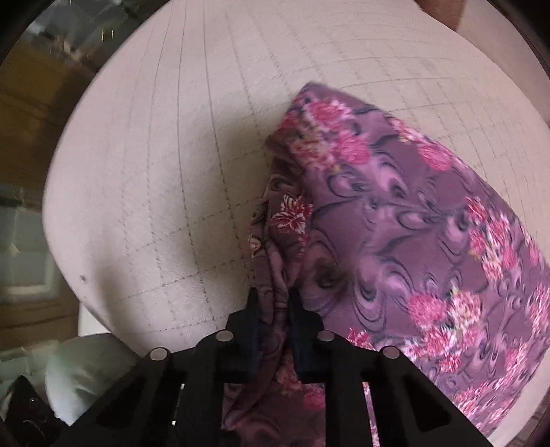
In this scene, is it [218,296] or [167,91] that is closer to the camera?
[218,296]

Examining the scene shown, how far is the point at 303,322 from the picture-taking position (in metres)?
0.09

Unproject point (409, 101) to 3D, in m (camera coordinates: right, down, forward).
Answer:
(0.123, -0.112, 0.143)

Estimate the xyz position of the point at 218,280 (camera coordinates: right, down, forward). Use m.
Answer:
(-0.044, 0.044, 0.156)

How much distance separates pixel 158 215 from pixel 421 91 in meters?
0.28

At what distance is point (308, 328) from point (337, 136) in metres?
0.13

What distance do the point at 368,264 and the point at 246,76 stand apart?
0.19 metres

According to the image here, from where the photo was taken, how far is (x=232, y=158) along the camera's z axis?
0.16 meters

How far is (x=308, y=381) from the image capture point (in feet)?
0.20

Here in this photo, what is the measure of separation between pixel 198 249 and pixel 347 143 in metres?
0.14

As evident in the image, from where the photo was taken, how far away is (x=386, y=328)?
12.0cm

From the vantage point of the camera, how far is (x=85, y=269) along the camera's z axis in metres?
0.19

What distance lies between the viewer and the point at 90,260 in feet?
0.61

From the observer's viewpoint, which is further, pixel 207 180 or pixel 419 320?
pixel 207 180

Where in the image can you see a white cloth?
[83, 374]

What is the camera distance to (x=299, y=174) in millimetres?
143

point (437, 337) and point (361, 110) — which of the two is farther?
point (361, 110)

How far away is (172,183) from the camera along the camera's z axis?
171 mm
